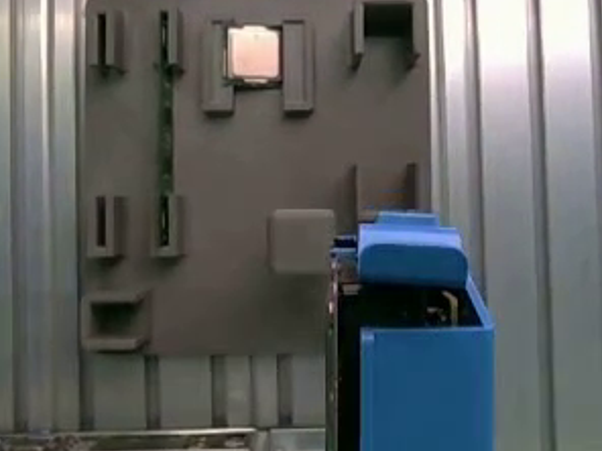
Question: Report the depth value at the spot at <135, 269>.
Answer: 48.2 cm

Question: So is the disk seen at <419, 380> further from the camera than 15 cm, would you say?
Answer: no

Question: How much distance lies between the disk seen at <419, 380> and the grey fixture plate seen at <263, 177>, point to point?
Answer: 36.5 cm

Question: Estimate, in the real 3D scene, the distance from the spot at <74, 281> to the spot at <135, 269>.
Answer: 4.0 cm

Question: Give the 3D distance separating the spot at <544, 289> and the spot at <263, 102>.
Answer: 20.4 cm

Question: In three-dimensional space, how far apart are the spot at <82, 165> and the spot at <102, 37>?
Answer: 7.8 cm

